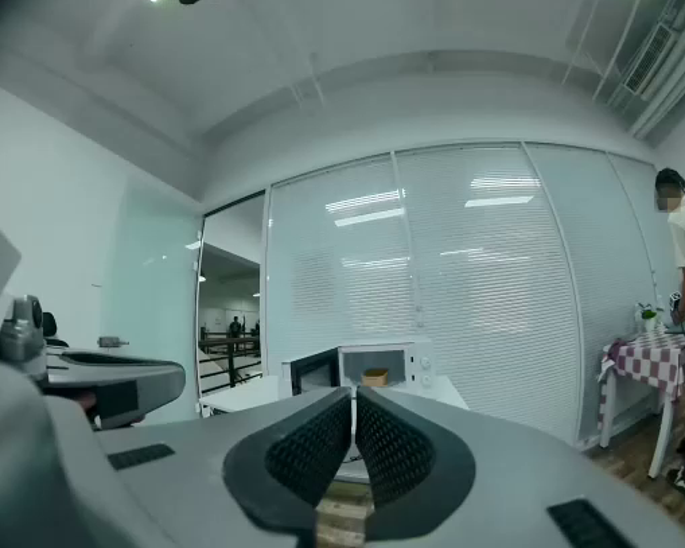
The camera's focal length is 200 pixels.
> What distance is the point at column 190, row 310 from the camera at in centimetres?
176
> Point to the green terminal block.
Green terminal block not found.
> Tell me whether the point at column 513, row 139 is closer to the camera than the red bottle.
Not in this picture.
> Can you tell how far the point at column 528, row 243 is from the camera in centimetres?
103
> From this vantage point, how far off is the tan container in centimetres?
86
